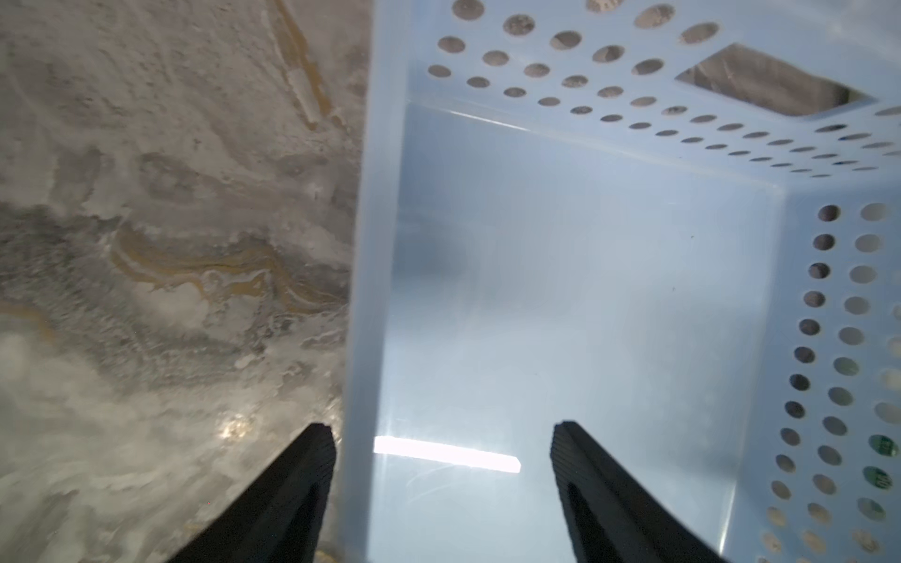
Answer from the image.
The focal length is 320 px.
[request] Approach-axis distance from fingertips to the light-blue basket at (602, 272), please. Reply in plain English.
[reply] Something like 3.0 inches.
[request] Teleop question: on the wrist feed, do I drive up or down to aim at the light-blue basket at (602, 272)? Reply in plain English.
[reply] Move the hand up.
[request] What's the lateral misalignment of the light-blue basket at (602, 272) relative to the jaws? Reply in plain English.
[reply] Maybe 3.1 inches right.
